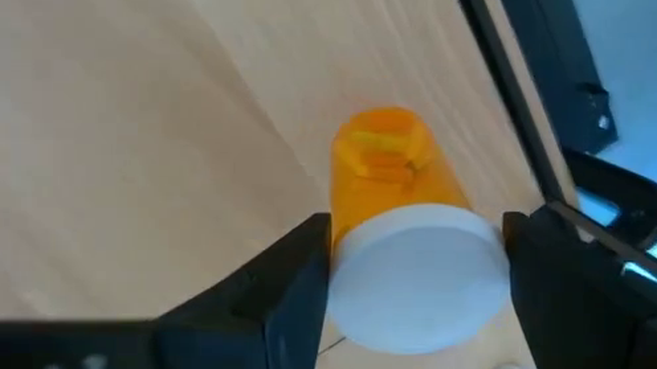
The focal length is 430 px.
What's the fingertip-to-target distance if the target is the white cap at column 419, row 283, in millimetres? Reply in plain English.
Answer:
From the end effector fingertips to the white cap at column 419, row 283 it is 15 millimetres.
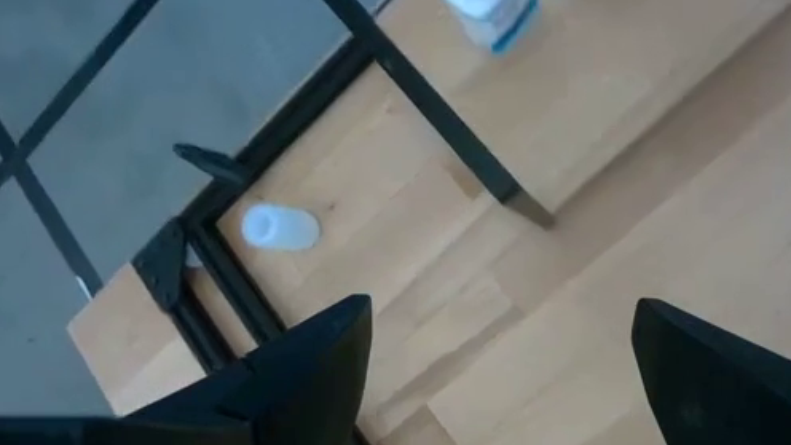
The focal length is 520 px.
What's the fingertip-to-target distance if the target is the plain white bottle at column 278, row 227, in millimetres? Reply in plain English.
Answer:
From the end effector fingertips to the plain white bottle at column 278, row 227 it is 315 millimetres.
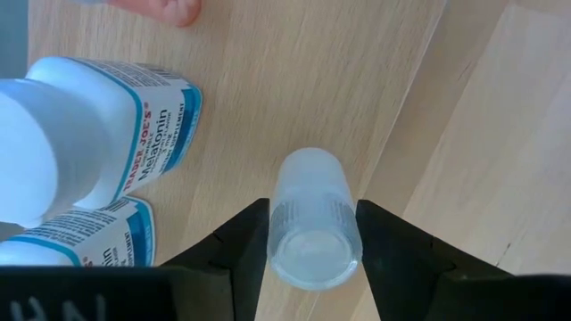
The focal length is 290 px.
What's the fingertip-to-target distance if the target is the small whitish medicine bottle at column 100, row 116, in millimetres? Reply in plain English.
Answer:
From the end effector fingertips to the small whitish medicine bottle at column 100, row 116 it is 82 millimetres.
